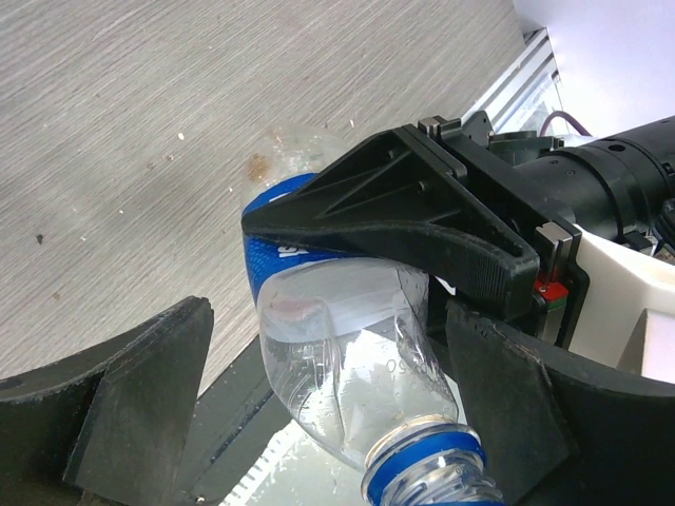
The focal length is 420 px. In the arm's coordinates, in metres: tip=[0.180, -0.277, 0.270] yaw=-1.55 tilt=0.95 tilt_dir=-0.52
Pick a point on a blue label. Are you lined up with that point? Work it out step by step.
Blue label: pixel (268, 258)
Going straight down, the gripper lands at: (329, 305)
Error right in the picture ≈ -0.009 m
Error up in the picture ≈ 0.015 m
Picture right, in the arm's axes = (cos(yaw), sin(yaw)) = (cos(-1.55), sin(-1.55)) = (0.021, -1.000)
Picture up, in the arm's axes = (-sin(yaw), cos(yaw)) = (1.000, 0.021)
Move = error right * picture right + error up * picture up = -0.009 * (0.021, -1.000) + 0.015 * (1.000, 0.021) = (0.015, 0.009) m
Target = tip + move = (0.180, -0.277) + (0.015, 0.009) = (0.195, -0.268) m
Length of the move = sqrt(0.015^2 + 0.009^2) = 0.017 m
Lined up (within 0.02 m)? 0.017 < 0.02, so yes
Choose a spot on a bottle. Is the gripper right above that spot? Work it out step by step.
Bottle: pixel (352, 368)
Going straight down, the gripper lands at: (329, 305)
Error right in the picture ≈ -0.013 m (measured in the arm's xy plane; from this camera angle, the point appears right of the landing spot)
Error up in the picture ≈ -0.011 m
Picture right, in the arm's axes = (cos(yaw), sin(yaw)) = (cos(-1.55), sin(-1.55)) = (0.021, -1.000)
Picture up, in the arm's axes = (-sin(yaw), cos(yaw)) = (1.000, 0.021)
Move = error right * picture right + error up * picture up = -0.013 * (0.021, -1.000) + (-0.011) * (1.000, 0.021) = (-0.011, 0.013) m
Target = tip + move = (0.180, -0.277) + (-0.011, 0.013) = (0.169, -0.264) m
Length of the move = sqrt((-0.011)^2 + 0.013^2) = 0.017 m
Lined up (within 0.02 m)? 0.017 < 0.02, so yes
